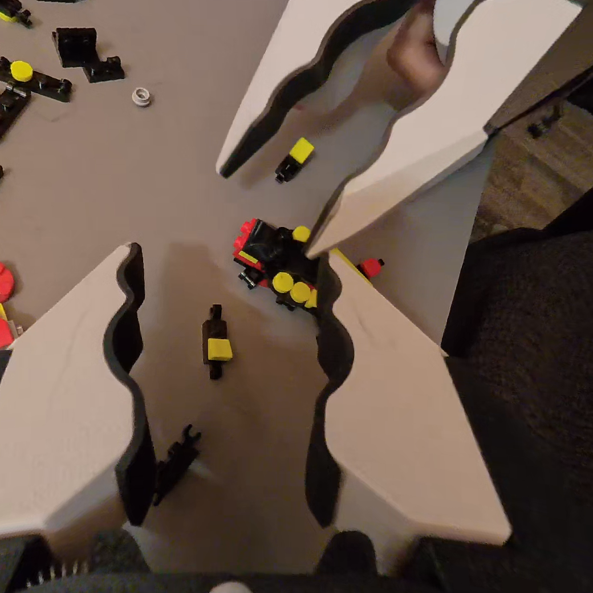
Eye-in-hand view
### Compute the depth of the surface at (130, 491) in camera coordinates. I need it in centimetres. Return JSON.
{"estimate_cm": 6.8}

### What's the front-to-back distance from the surface at (20, 358) to the surface at (154, 13), relative to the camera? I need it in centimetres. Return JSON.
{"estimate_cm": 13.4}

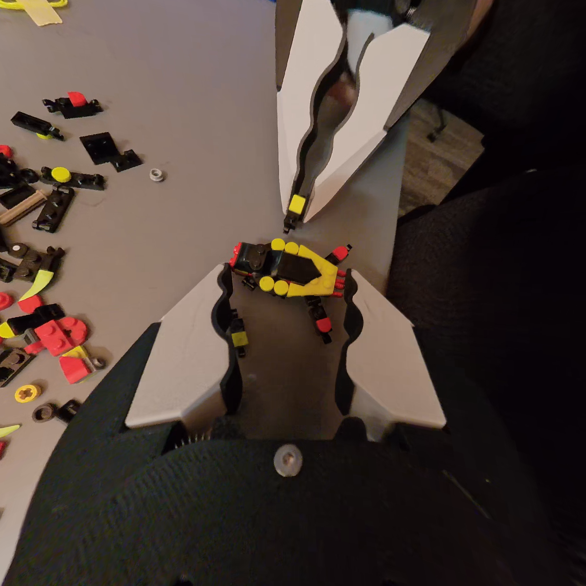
### Compute the depth of the surface at (344, 4) in camera coordinates. I need it in centimetres. Return JSON.
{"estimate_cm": 12.3}

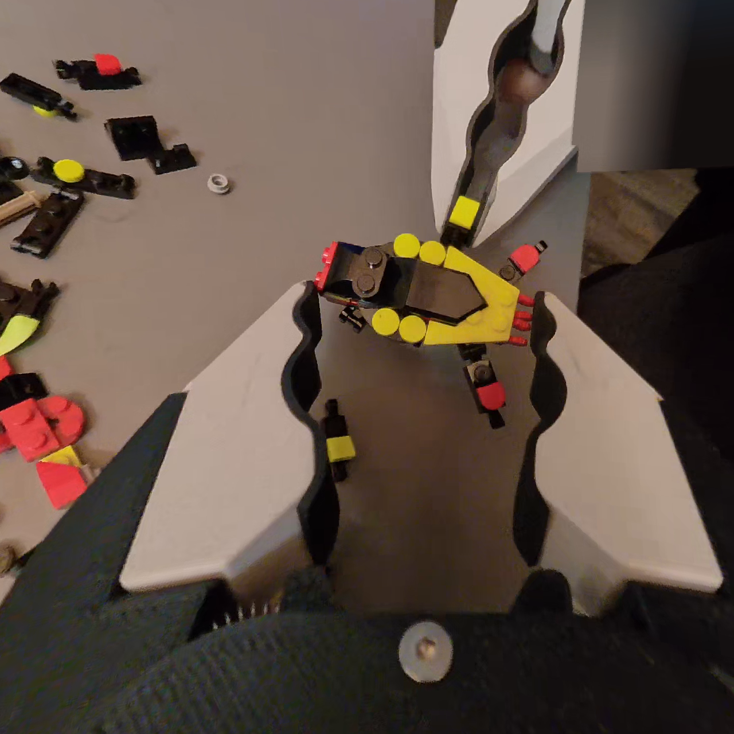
### Compute the depth of the surface at (238, 537) in camera coordinates. I need it in centimetres. Return JSON.
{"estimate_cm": 7.1}

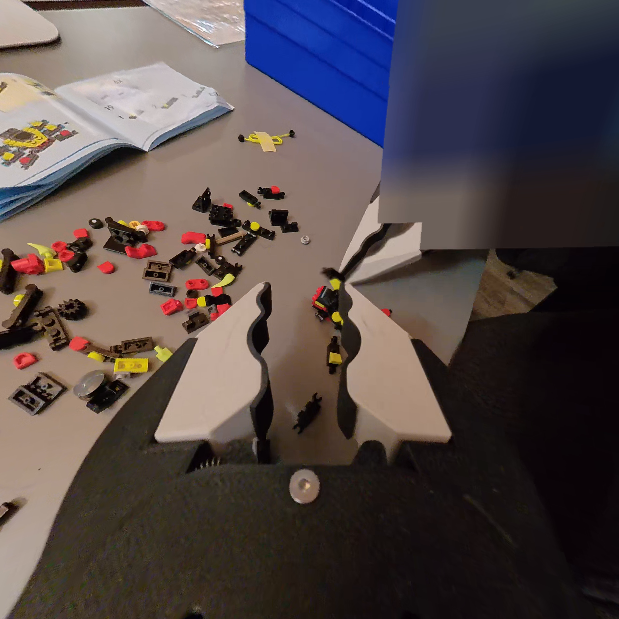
### Compute the depth of the surface at (454, 336) in camera coordinates. I need it in centimetres. Return JSON.
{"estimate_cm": 25.0}

